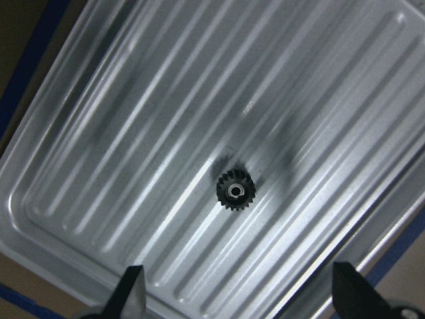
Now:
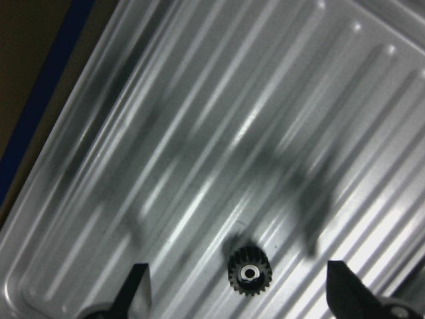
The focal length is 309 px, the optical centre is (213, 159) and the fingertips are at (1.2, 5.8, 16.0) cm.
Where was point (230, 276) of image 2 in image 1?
[218, 193]
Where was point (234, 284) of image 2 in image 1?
[221, 200]
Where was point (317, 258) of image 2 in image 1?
[293, 185]
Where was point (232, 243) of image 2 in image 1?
[221, 166]
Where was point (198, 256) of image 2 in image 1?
[190, 178]
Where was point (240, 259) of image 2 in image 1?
[228, 178]
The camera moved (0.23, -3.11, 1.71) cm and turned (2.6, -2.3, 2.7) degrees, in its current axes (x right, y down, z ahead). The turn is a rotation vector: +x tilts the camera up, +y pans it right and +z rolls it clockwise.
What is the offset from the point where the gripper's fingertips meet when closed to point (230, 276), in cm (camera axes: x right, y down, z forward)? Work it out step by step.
In image 1: (218, 193)
Lens distortion: small
Without the rotation = (218, 193) rotated by (-2.6, 2.3, -2.7) degrees = (232, 207)
Disparity in y = 207 - 276 = -69 px
Pixels from centre = 207 - 159 = 48 px
Depth = (focal length * move down - pixels from centre * move ahead) / disparity = (309 * (-3.11) - 48 * 1.71) / (-69) = (-960.99 - 82.08) / (-69) = -1043.07 / (-69) = 15.1 cm
Right of the camera = (x - centre x) * depth / focal length = (230 - 213) * 15.1 / 309 = 0.8 cm
Down from the camera = (y - centre y) * depth / focal length = (276 - 159) * 15.1 / 309 = 5.7 cm
Offset = (right, down, depth) - fingertips = (0.8, 5.7, 15.1) - (1.2, 5.8, 16.0) = (-0.4, -0.1, -0.9) cm
Between the fingers? yes
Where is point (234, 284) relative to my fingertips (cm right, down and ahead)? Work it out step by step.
In image 1: (221, 200)
Lens distortion: small
Without the rotation = (221, 200) rotated by (-2.6, 2.3, -2.7) degrees = (236, 214)
Disparity in y = 214 - 284 = -70 px
Pixels from centre = 214 - 159 = 55 px
Depth = (focal length * move down - pixels from centre * move ahead) / disparity = (309 * (-3.11) - 55 * 1.71) / (-70) = (-960.99 - 94.05) / (-70) = -1055.04 / (-70) = 15.1 cm
Right of the camera = (x - centre x) * depth / focal length = (234 - 213) * 15.1 / 309 = 1.0 cm
Down from the camera = (y - centre y) * depth / focal length = (284 - 159) * 15.1 / 309 = 6.1 cm
Offset = (right, down, depth) - fingertips = (1.0, 6.1, 15.1) - (1.2, 5.8, 16.0) = (-0.2, 0.3, -0.9) cm
Between the fingers? yes
